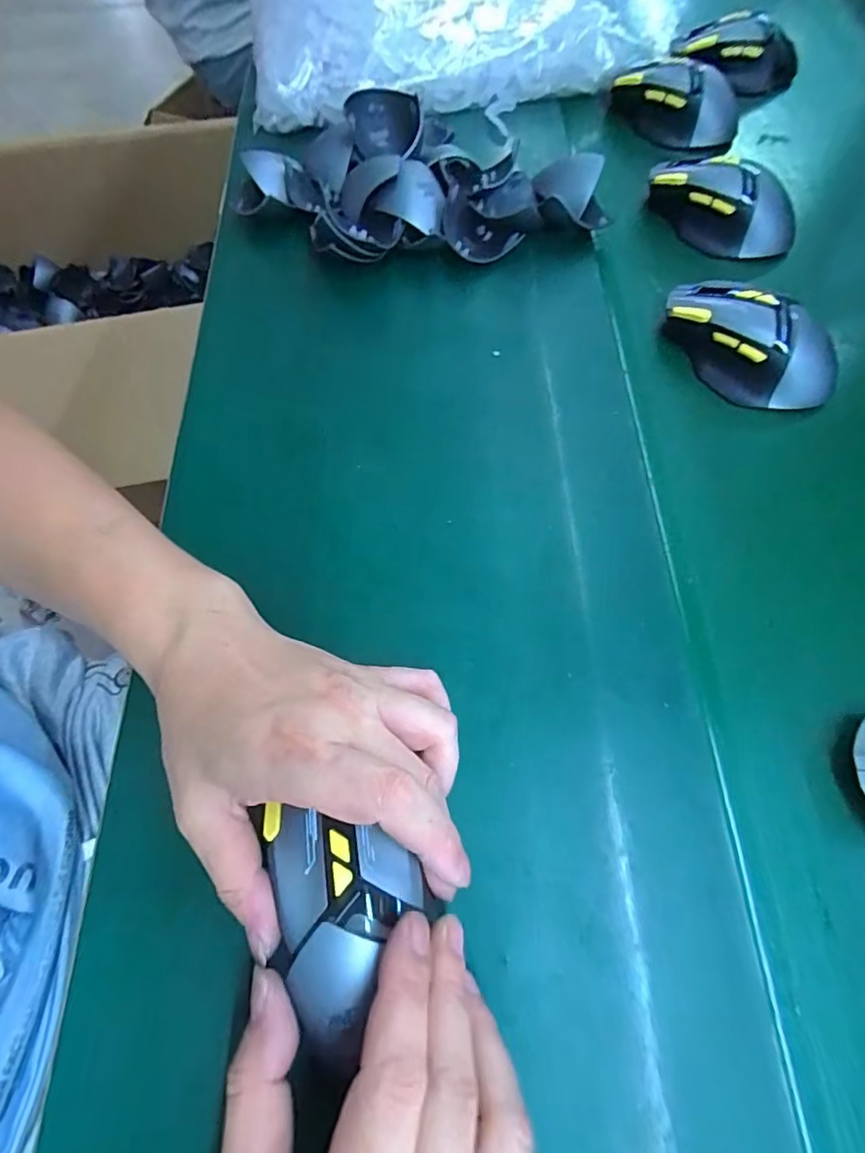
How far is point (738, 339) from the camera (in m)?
0.320
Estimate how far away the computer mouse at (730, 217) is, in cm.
38.7
